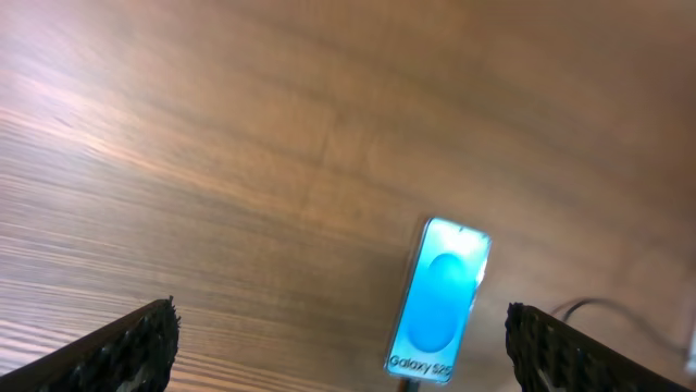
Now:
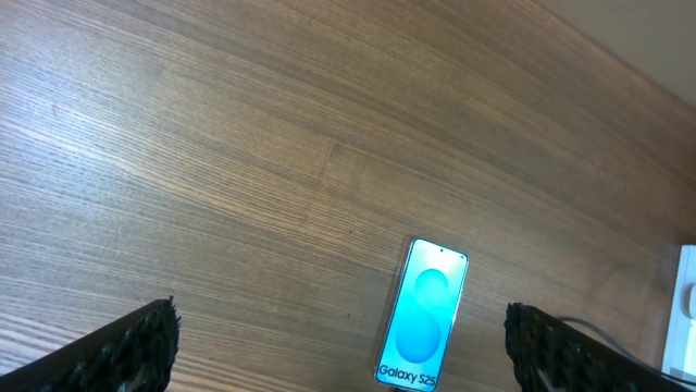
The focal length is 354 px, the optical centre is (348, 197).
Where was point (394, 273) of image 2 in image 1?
[406, 258]
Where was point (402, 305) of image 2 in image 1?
[415, 293]
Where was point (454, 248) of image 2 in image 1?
[474, 227]
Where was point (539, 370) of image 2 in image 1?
on the gripper
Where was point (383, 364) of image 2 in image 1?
[394, 354]
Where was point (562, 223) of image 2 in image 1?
[592, 197]
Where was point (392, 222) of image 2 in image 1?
[403, 201]
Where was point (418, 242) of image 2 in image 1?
[433, 223]
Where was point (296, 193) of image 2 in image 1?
[295, 170]
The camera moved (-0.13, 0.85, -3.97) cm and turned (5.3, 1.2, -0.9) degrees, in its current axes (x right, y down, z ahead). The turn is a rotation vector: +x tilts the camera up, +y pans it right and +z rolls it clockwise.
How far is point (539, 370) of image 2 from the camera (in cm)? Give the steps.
Same point in image 1: it moves with the camera, so can't triangulate
Depth by eye ~ 8.4 cm
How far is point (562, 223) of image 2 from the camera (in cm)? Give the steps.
Same point in image 1: (592, 197)
Lens distortion: small
Corrected for the turn = (592, 197) rotated by (-5.3, -1.2, 0.9) degrees = (582, 233)
Disparity in x = 582 - 562 = 20 px
Pixels from centre = 582 - 348 = 234 px
Depth = (focal length * move right - pixels from centre * move ahead) / disparity = (354 * (-0.13) - 234 * (-3.97)) / 20 = (-46.02 - (-928.98)) / 20 = 882.96 / 20 = 44.1 cm
